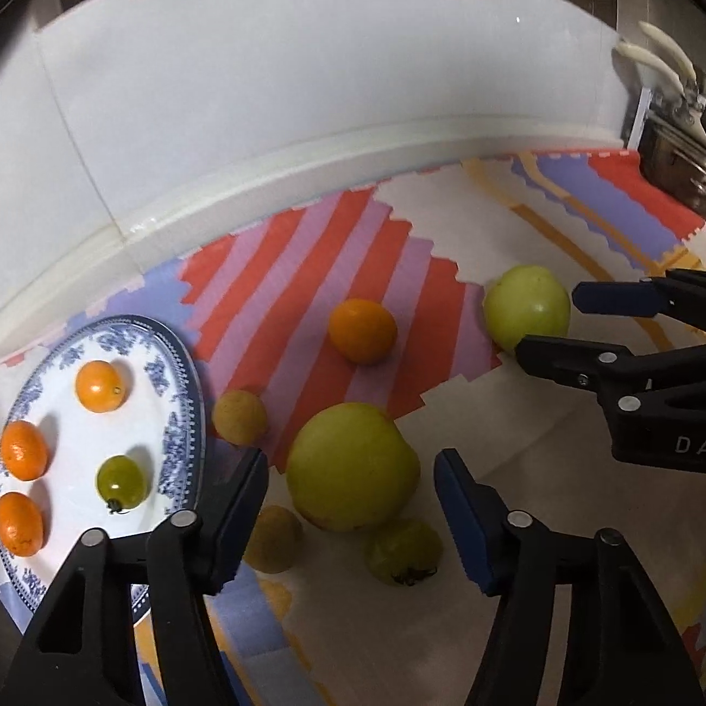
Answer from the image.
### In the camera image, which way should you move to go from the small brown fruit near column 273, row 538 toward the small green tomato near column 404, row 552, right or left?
right

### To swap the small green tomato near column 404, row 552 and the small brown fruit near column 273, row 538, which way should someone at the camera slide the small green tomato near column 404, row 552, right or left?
left

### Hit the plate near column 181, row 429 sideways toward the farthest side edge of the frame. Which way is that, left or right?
right

